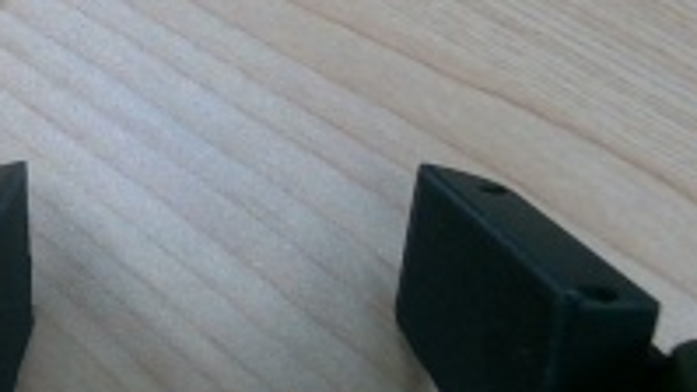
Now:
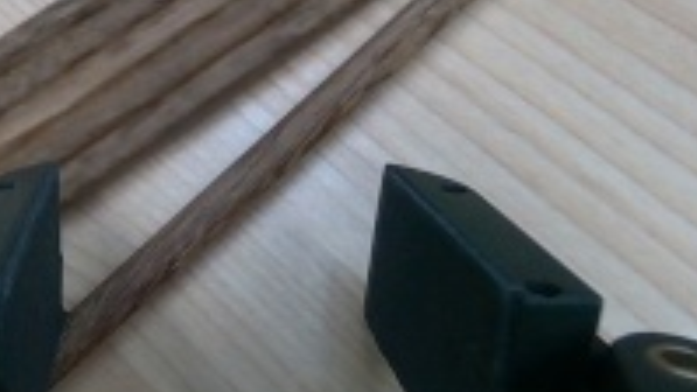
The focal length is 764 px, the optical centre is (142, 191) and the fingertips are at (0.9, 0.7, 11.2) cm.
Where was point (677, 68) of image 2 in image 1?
[230, 10]
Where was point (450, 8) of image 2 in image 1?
out of view
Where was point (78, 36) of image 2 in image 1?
out of view
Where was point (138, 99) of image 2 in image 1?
out of view
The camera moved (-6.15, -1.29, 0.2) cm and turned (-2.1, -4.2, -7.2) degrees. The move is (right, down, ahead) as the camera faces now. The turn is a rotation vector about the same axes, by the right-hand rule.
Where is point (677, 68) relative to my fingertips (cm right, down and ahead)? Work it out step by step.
Same point in image 1: (230, 10)
Lens distortion: small
Without the rotation = (230, 10) rotated by (2.1, 4.2, 7.2) degrees = (313, -6)
Disparity in x = 313 - 677 = -364 px
Pixels from centre = 313 - 142 = 171 px
Depth = (focal length * move right - pixels from centre * move ahead) / disparity = (764 * (-6.15) - 171 * 0.2) / (-364) = (-4698.6 - 34.2) / (-364) = -4732.8 / (-364) = 13.0 cm
Right of the camera = (x - centre x) * depth / focal length = (677 - 142) * 13.0 / 764 = 9.1 cm
Down from the camera = (y - centre y) * depth / focal length = (68 - 191) * 13.0 / 764 = -2.1 cm
Offset = (right, down, depth) - fingertips = (9.1, -2.1, 13.0) - (0.9, 0.7, 11.2) = (8.2, -2.8, 1.8) cm
Would closing now pinch that exact spot? no
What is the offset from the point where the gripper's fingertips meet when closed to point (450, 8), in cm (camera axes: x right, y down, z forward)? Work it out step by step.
Same point in image 1: out of view, so can't triangulate
Depth ~ 13.3 cm
Right of the camera = (x - centre x) * depth / focal length = (450 - 142) * 13.3 / 764 = 5.4 cm
Down from the camera = (y - centre y) * depth / focal length = (8 - 191) * 13.3 / 764 = -3.2 cm
Offset = (right, down, depth) - fingertips = (5.4, -3.2, 13.3) - (0.9, 0.7, 11.2) = (4.5, -3.9, 2.1) cm
Would closing now pinch that exact spot? no
